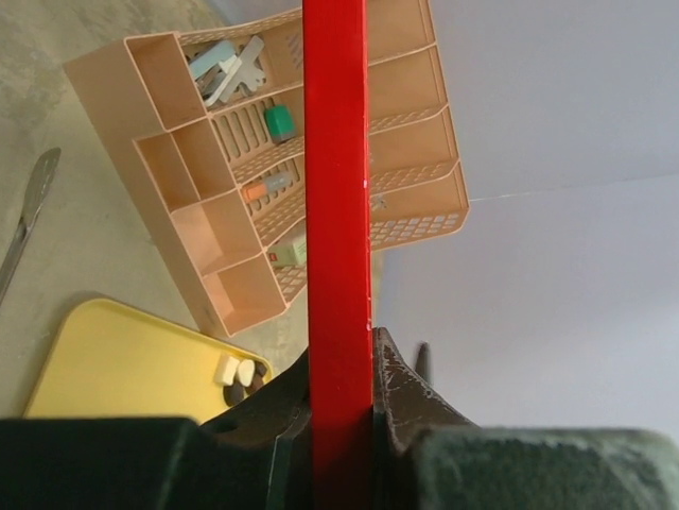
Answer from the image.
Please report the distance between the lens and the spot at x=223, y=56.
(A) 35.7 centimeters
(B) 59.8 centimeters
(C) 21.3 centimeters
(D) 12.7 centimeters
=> B
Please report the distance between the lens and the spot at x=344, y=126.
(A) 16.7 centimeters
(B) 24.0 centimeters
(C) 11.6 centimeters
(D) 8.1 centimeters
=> D
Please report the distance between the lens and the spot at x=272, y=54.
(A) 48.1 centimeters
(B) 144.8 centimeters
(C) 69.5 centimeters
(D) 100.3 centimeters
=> C
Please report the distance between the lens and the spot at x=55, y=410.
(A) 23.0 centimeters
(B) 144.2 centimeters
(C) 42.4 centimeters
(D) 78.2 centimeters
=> C
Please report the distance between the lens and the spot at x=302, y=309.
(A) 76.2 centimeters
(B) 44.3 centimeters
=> A
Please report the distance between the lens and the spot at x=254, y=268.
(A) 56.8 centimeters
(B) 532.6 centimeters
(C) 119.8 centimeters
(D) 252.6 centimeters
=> A
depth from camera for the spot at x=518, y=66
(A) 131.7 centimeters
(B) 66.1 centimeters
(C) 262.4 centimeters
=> B
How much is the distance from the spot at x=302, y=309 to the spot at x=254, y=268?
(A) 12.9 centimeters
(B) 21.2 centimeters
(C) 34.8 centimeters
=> B
